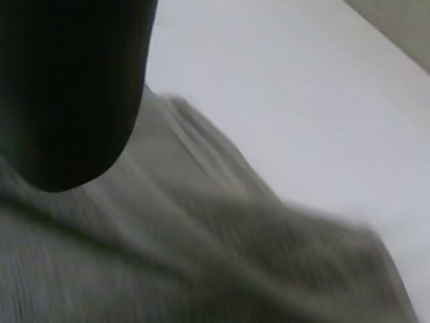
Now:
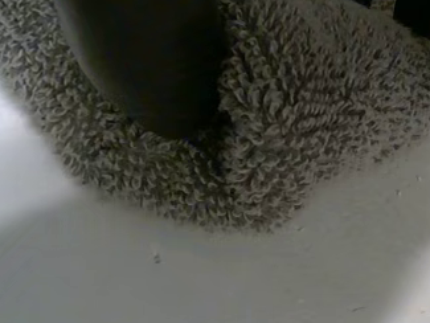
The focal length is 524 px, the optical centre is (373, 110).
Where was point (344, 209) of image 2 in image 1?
out of view
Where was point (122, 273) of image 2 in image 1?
out of view
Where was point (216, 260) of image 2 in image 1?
out of view
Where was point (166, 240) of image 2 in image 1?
out of view
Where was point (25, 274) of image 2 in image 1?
out of view
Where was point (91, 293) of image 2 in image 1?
out of view
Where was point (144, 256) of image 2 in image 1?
out of view
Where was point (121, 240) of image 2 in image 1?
out of view
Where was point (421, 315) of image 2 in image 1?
out of view
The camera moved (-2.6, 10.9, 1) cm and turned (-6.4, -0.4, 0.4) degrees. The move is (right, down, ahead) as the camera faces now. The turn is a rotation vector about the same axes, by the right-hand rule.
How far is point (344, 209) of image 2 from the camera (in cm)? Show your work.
Match in image 1: out of view, so can't triangulate
Estimated depth ≈ 14.4 cm
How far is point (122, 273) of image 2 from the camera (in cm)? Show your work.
Match in image 1: out of view, so can't triangulate
Estimated depth ≈ 10.1 cm
